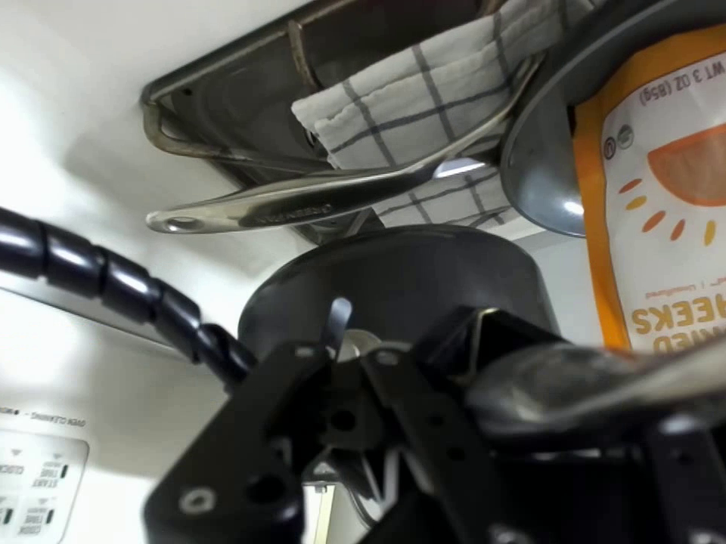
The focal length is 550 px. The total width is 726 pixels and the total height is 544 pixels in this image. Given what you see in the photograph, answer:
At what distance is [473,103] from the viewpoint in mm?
301

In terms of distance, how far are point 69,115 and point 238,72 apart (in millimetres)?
107

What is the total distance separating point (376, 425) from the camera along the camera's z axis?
117 mm

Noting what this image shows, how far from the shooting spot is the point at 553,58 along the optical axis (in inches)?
9.48

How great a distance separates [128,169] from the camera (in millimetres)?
380

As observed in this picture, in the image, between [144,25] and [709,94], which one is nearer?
[709,94]

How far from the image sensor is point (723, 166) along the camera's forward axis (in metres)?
0.243

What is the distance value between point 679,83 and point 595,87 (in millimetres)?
46

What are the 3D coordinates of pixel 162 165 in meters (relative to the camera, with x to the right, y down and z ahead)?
(-0.136, -0.073, 0.380)

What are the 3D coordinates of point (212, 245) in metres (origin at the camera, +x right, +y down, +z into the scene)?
(-0.130, -0.022, 0.479)

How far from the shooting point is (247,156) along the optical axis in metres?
0.343

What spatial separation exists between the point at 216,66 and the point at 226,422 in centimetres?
25.4

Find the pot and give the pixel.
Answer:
(406, 273)

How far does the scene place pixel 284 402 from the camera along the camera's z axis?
4.26 inches

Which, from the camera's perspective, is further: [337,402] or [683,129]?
[683,129]

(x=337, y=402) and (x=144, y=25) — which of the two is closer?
(x=337, y=402)

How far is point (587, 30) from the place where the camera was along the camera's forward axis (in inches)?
9.28

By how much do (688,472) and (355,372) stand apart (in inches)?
2.75

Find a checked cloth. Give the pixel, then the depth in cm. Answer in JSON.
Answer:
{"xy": [406, 106], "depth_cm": 29.7}
